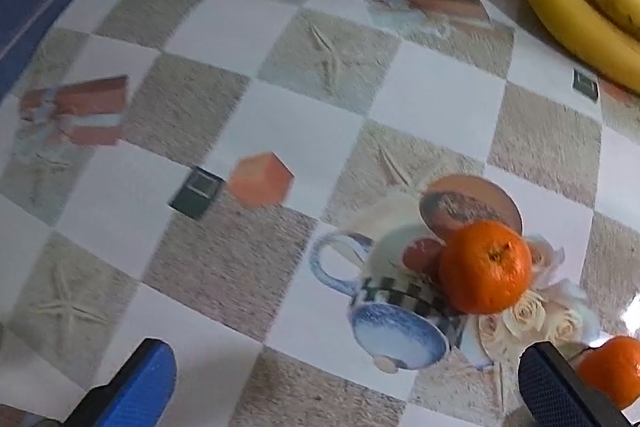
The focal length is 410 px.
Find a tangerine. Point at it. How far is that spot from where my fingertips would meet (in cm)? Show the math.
Where the fingertips would meet: at (342, 328), depth ~ 13.1 cm
Tangerine: at (484, 264), depth ~ 15.3 cm
Forward = object depth - fingertip depth = 15.3 - 13.1 = 2.2 cm
Right of the fingertips ~ 5.5 cm
Down from the fingertips ~ -1.8 cm
Distance = sqrt(forward**2 + right**2 + down**2) = sqrt(2.2**2 + 5.5**2 + (-1.8)**2) = 6.2 cm
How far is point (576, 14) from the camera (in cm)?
21.5
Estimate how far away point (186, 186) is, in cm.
19.5
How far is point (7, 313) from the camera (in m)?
0.165
